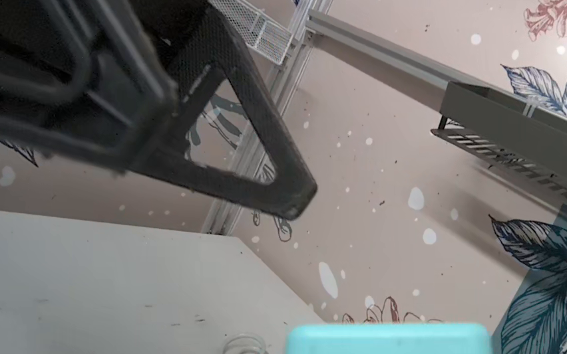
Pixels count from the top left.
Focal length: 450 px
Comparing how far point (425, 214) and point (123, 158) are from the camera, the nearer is point (123, 158).
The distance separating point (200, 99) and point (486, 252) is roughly 53 cm.
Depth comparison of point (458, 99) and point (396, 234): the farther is point (396, 234).
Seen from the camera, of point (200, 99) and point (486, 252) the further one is point (486, 252).
